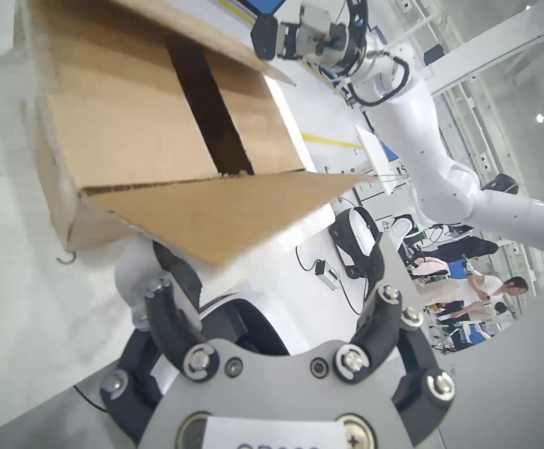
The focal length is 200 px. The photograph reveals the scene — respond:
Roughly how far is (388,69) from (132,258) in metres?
0.436

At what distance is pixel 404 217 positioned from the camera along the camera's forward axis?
6.023 feet

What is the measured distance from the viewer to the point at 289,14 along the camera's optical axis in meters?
2.477

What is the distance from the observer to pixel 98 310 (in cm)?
22.3

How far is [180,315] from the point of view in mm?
72

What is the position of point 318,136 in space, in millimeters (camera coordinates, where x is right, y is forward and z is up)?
(579, 2789, 1218)

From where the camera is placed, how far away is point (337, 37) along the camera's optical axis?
0.251 m

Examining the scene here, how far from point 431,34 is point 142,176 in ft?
27.060

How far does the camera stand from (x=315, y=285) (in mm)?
1626

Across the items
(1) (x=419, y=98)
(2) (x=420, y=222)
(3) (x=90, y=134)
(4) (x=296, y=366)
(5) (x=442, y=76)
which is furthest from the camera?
(5) (x=442, y=76)

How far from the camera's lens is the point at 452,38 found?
4.809m

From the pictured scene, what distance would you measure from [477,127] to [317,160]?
698.7 cm

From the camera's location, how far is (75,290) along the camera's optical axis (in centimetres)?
21.3

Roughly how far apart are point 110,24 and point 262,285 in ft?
4.064

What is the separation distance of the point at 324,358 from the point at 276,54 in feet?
1.300

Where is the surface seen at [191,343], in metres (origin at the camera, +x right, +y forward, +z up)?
(-0.028, 0.065, -0.039)

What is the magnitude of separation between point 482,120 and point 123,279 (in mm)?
8955

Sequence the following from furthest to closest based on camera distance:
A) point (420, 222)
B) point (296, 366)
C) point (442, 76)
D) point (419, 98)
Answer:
point (442, 76) → point (420, 222) → point (419, 98) → point (296, 366)

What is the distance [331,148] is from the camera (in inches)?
118.97

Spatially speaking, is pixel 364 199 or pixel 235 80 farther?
pixel 364 199

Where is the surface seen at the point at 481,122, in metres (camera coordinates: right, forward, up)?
(6.273, 5.676, 3.139)

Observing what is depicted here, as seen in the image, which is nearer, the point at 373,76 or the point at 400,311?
the point at 400,311

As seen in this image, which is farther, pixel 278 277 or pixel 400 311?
pixel 278 277
